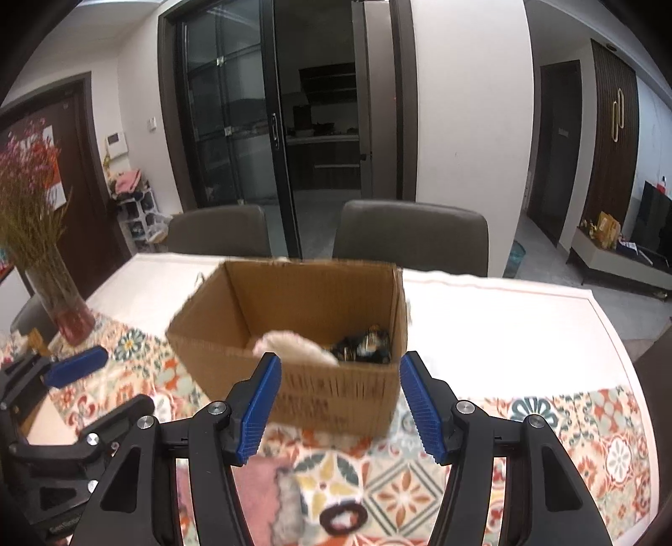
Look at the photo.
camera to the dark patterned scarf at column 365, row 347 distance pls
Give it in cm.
Around 27.4 centimetres.
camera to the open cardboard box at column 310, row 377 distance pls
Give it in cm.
Around 19.6 centimetres.
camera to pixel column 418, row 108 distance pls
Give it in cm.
Around 93.0 centimetres.
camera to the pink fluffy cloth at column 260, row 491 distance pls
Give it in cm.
Around 19.7 centimetres.
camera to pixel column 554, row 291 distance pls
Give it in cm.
Around 44.7 centimetres.
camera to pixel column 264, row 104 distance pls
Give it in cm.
Around 114.1 centimetres.
